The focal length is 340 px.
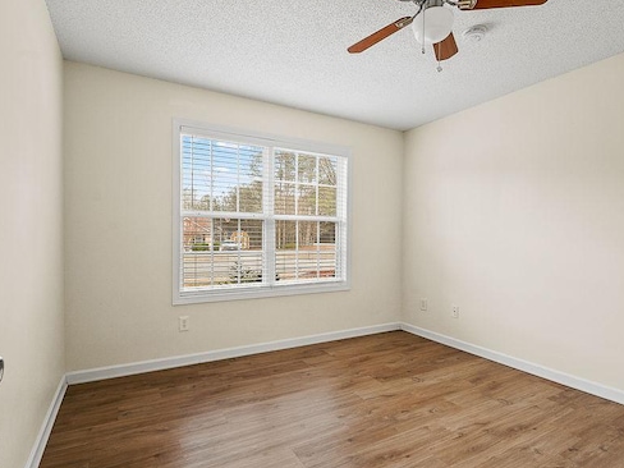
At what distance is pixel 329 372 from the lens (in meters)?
2.98

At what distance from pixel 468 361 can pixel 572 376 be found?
80 cm

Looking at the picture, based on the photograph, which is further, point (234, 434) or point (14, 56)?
point (234, 434)

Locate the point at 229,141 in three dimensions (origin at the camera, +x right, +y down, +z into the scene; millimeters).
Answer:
(-802, -899, 3354)

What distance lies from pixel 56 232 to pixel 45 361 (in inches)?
35.3

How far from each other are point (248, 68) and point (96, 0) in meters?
1.08

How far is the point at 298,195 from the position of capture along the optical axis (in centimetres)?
379

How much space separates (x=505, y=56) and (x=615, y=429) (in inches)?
105

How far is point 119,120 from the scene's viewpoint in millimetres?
2876

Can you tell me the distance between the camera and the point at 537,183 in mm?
3041

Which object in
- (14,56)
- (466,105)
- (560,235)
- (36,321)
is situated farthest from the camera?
(466,105)

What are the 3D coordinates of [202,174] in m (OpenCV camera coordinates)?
(-1.03, -0.56, 3.24)

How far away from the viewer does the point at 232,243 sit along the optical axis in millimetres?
3404

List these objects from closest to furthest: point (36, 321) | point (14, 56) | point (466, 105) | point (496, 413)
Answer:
point (14, 56)
point (36, 321)
point (496, 413)
point (466, 105)

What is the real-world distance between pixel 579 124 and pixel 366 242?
7.43 ft

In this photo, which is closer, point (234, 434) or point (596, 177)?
point (234, 434)

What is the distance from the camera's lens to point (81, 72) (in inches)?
108

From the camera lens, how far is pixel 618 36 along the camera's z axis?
2.34m

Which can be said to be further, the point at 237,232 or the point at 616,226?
the point at 237,232

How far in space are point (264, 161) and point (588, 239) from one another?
115 inches

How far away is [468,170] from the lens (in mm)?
3637

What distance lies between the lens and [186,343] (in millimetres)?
3120

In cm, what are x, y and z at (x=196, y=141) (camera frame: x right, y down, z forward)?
(-108, -86, 322)
